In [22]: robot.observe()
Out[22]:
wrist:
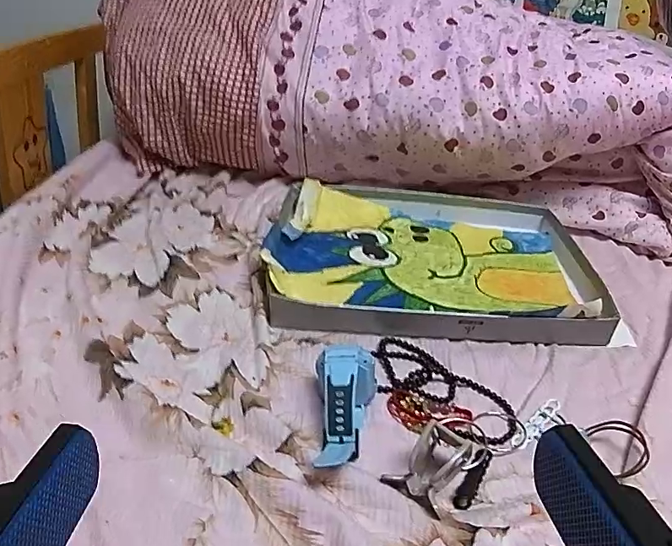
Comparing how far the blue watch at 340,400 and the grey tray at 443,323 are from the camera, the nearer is the blue watch.
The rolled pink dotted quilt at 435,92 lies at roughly 24.5 in from the camera.
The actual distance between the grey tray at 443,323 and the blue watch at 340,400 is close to 6.0 in.
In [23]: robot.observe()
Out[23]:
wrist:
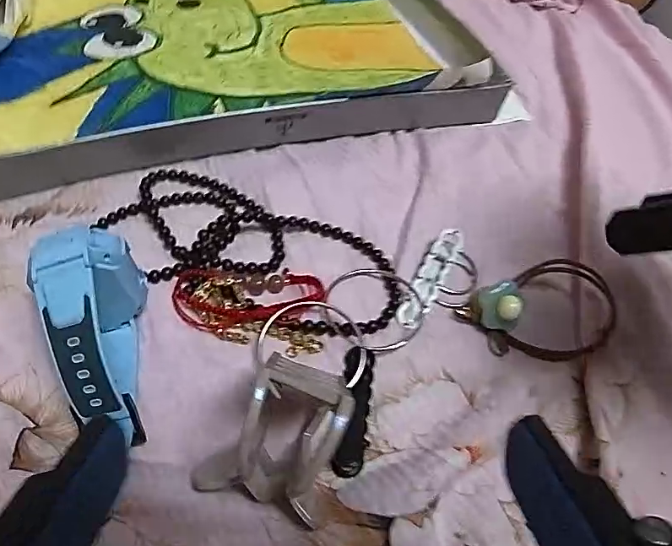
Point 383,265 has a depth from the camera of 10.0 in.
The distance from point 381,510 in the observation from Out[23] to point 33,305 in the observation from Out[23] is 6.6 in.
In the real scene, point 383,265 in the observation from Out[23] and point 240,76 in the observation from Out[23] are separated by 6.7 in, point to point.
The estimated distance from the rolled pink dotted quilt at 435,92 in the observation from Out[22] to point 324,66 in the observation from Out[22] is 5.9 in.
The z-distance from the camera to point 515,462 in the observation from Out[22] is 13.7 in.
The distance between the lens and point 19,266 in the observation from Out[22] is 17.7 in.
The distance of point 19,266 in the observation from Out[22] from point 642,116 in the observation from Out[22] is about 29.8 in.
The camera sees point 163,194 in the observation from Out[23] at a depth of 10.1 in.
